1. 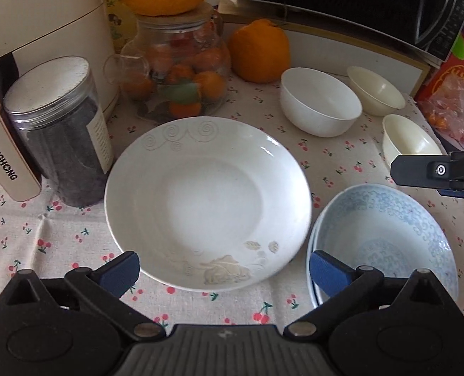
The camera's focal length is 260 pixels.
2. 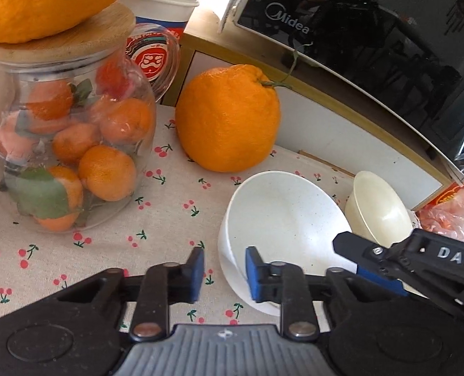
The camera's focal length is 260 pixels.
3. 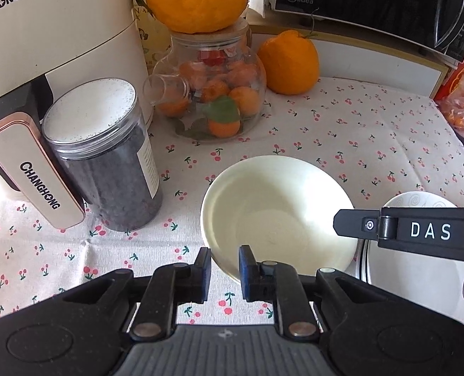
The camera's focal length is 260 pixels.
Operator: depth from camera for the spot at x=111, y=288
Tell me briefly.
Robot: Depth: 77 mm.
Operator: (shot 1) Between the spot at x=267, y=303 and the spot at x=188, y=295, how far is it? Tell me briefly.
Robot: My estimate is 62 mm.
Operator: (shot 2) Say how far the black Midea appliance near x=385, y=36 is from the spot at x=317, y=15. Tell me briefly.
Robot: Straight line: 67 mm.
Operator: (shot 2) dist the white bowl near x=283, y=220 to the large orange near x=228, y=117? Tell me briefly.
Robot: Roughly 92 mm.
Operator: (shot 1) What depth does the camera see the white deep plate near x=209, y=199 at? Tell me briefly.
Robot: The camera is 239 mm from the white deep plate near x=209, y=199.
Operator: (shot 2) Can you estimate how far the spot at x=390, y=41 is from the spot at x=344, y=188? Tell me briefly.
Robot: That's roughly 194 mm.
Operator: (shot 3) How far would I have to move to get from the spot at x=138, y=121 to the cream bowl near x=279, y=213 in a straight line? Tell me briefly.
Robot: Roughly 130 mm in a straight line.
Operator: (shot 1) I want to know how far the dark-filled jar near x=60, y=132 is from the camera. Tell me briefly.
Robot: 150 mm.
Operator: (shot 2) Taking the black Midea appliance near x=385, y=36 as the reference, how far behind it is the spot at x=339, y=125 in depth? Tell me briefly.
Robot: My estimate is 133 mm.
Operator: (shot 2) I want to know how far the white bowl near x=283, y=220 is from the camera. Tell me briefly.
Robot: Somewhere near 208 mm.
